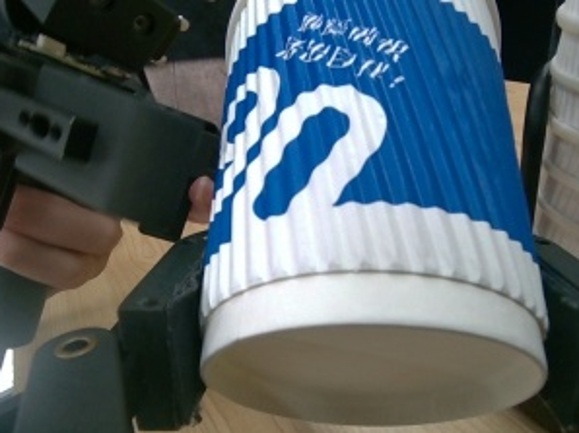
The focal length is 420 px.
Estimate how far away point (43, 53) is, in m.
0.141
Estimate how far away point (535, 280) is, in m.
0.067
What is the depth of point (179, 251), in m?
0.085
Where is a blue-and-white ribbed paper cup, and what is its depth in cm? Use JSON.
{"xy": [370, 195], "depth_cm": 6.1}
